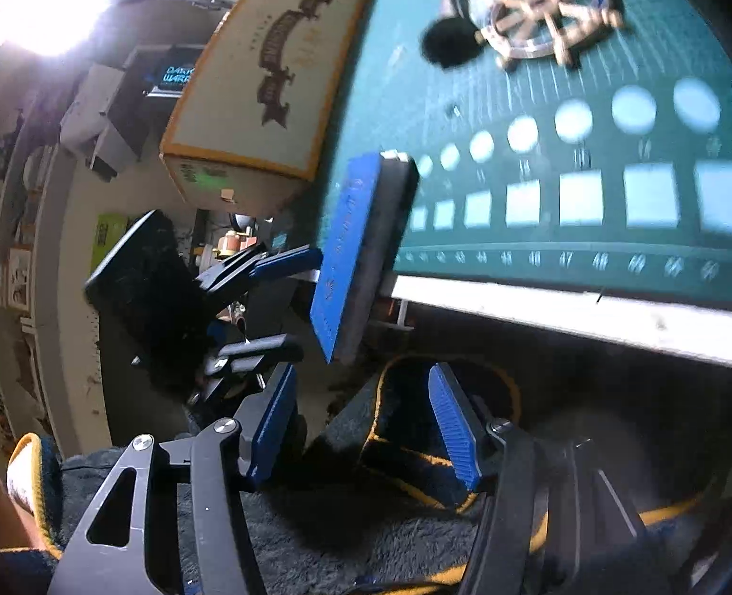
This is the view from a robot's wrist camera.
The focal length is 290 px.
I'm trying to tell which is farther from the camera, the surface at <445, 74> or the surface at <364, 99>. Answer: Between the surface at <364, 99> and the surface at <445, 74>, the one that lies farther from the camera is the surface at <364, 99>.
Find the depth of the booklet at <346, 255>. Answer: Looking through the camera, the booklet at <346, 255> is about 14.7 cm away.
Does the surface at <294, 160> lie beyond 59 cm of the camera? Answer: no
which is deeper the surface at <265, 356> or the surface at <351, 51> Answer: Of the surface at <265, 356> and the surface at <351, 51>, the one farther from the camera is the surface at <351, 51>.
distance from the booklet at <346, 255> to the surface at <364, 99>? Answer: distance from the booklet at <346, 255> to the surface at <364, 99> is roughly 14.5 cm
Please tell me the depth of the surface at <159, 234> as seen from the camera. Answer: The camera is separated from the surface at <159, 234> by 17.5 cm.
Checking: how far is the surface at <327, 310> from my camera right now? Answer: Along the camera's viewing axis, the surface at <327, 310> is 16.4 cm out.
